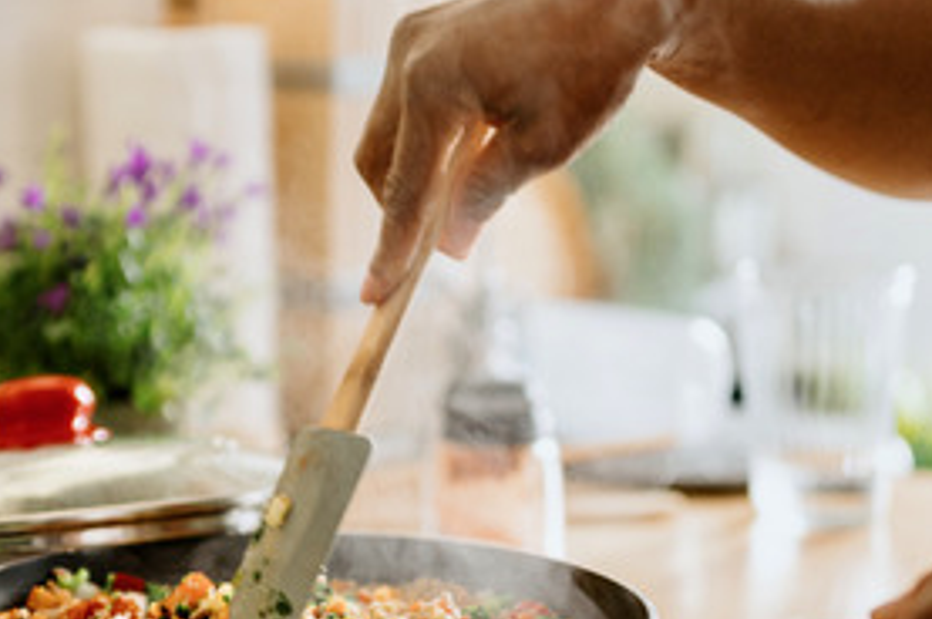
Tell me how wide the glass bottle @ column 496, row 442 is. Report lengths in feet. 0.2 feet
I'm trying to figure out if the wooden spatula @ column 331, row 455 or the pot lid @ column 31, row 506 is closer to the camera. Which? the wooden spatula
